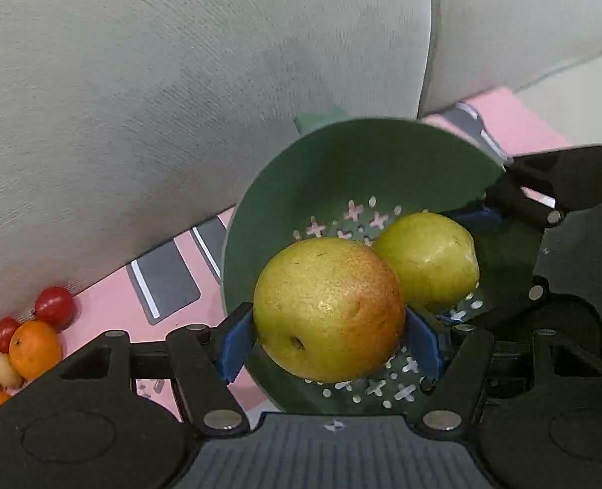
From the viewpoint of this photo, the surface at 349,187 is 229 millimeters away.
From the viewpoint of this photo, the surface at 342,93 is 237 millimeters away.
From the viewpoint of this photo, the surface at 85,328 is 213 millimeters away.
From the viewpoint of this photo, the surface at 159,280 is 232 millimeters away.
From the viewpoint of this photo, the surface at 599,123 is 355 millimeters away.
From the viewpoint of this photo, the surface at 526,53 is 325 millimeters away.
The Euclidean distance from the surface at 579,231 to the surface at 526,53 measures 327 millimeters.
